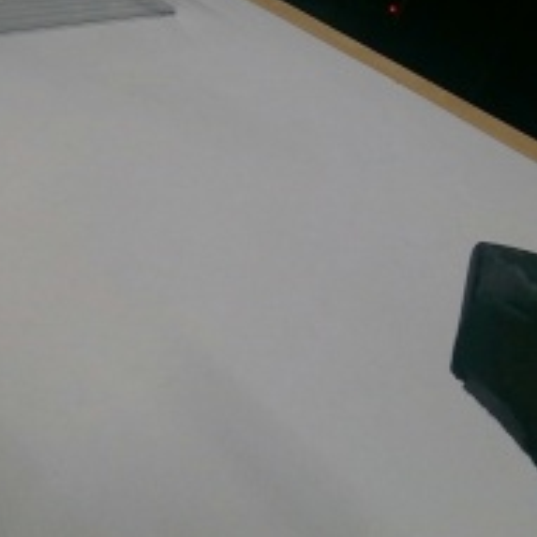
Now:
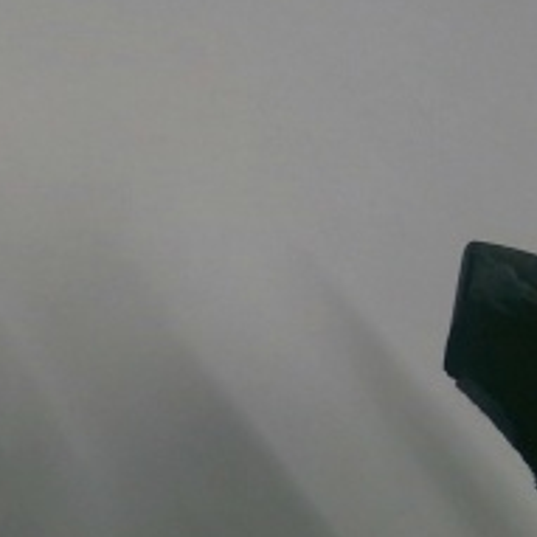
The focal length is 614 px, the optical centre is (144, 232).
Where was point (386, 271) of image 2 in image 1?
[214, 413]
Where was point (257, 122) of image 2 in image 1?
[107, 298]
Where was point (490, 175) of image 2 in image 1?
[301, 321]
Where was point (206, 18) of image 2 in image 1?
[67, 213]
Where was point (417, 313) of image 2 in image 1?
[239, 446]
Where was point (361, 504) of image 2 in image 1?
out of view
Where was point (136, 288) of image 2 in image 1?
[2, 453]
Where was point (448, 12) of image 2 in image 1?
[268, 186]
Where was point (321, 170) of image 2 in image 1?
[161, 333]
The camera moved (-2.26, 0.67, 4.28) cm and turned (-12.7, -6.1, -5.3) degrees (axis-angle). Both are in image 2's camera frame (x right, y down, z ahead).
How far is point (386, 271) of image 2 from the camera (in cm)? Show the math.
Match in image 1: (214, 413)
Lens distortion: small
Without the rotation = (214, 413) rotated by (12.7, 6.1, 5.3) degrees = (267, 282)
Disparity in x = 267 - 386 = -119 px
Pixels from centre = 267 - 144 = 123 px
Depth = (focal length · move right - pixels from centre · move ahead) / disparity = (614 · (-2.26) - 123 · 4.28) / (-119) = (-1387.64 - 526.44) / (-119) = -1914.08 / (-119) = 16.1 cm
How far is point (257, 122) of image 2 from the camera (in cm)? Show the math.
Match in image 1: (107, 298)
Lens distortion: small
Without the rotation = (107, 298) rotated by (12.7, 6.1, 5.3) degrees = (173, 161)
Disparity in x = 173 - 257 = -84 px
Pixels from centre = 173 - 144 = 29 px
Depth = (focal length · move right - pixels from centre · move ahead) / disparity = (614 · (-2.26) - 29 · 4.28) / (-84) = (-1387.64 - 124.12) / (-84) = -1511.76 / (-84) = 18.0 cm
